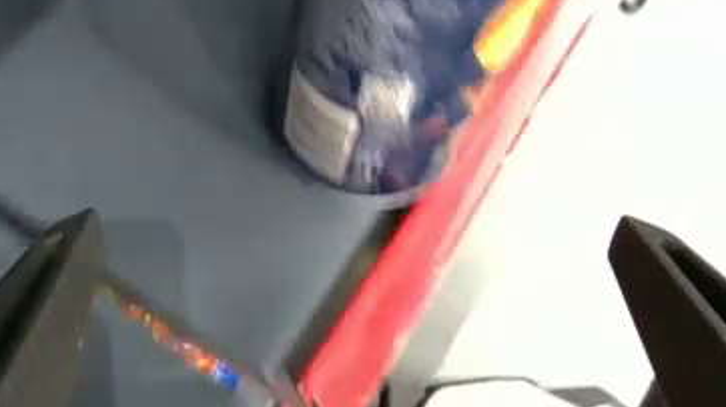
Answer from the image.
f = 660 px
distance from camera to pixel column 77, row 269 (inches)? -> 4 in.
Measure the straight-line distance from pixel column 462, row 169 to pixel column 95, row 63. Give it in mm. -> 131 mm.
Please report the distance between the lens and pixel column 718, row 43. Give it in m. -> 1.70 m.
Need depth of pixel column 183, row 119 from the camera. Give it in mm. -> 218 mm.
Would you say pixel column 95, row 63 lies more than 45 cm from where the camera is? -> No.
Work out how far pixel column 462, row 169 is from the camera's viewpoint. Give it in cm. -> 24 cm.
